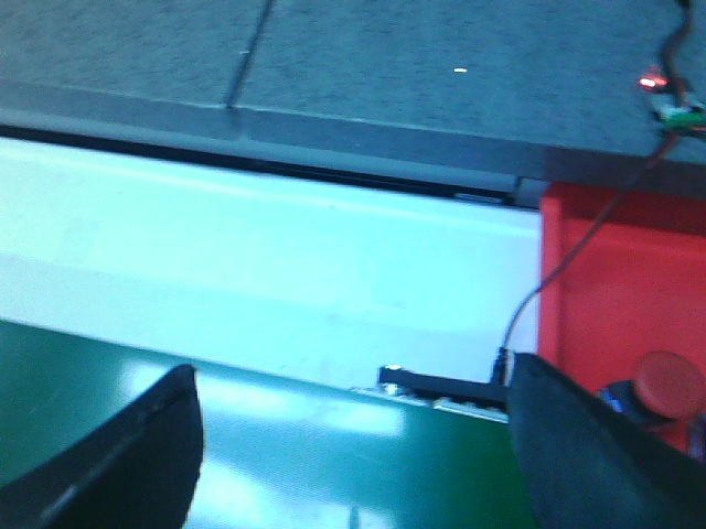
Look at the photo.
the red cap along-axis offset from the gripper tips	166 mm.
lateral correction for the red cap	Right.
